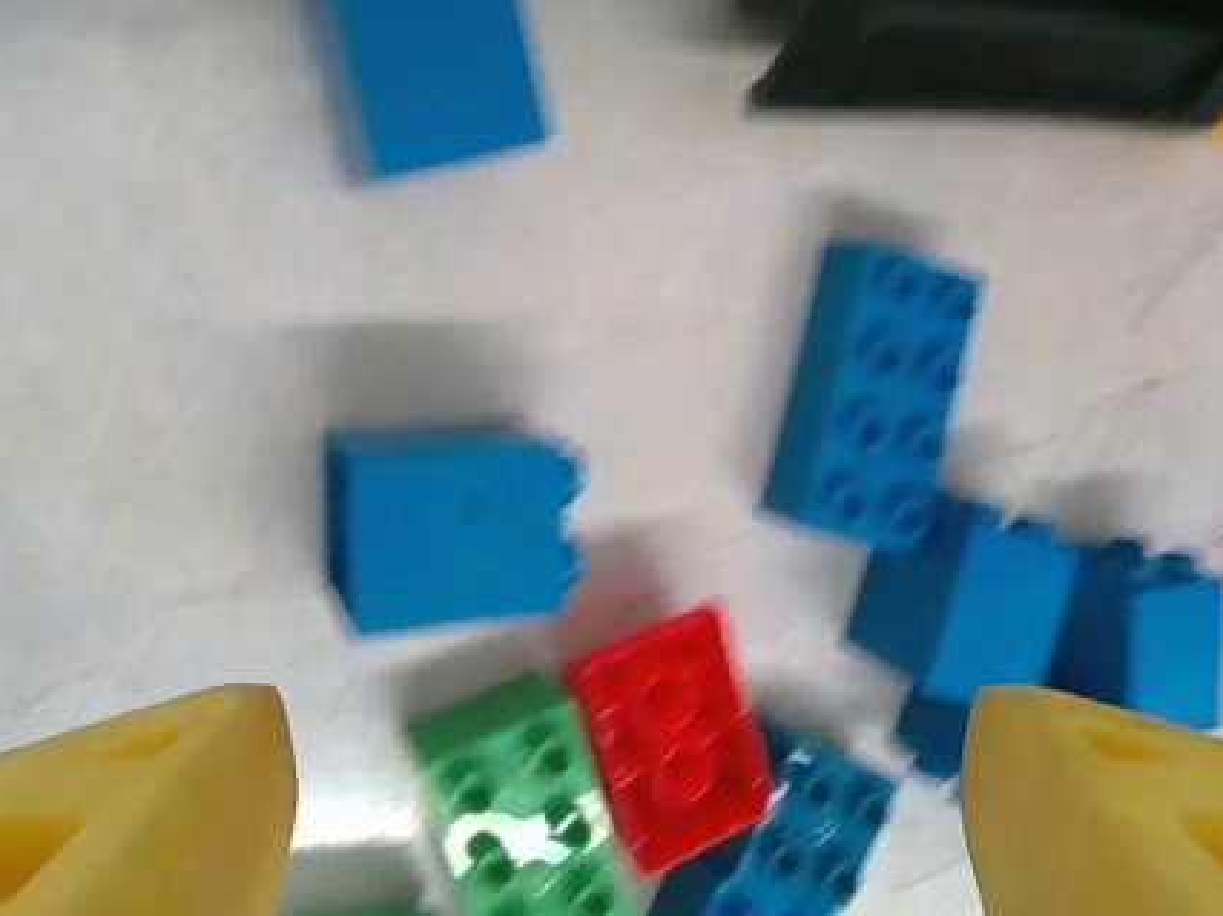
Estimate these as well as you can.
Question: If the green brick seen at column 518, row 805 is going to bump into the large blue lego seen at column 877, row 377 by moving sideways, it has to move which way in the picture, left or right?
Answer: right

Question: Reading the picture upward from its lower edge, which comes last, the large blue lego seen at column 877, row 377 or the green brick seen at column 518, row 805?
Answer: the large blue lego

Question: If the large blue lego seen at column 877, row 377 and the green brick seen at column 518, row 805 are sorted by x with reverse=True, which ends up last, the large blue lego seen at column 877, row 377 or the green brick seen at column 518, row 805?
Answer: the green brick

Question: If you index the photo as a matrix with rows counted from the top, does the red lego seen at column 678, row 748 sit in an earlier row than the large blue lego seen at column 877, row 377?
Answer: no

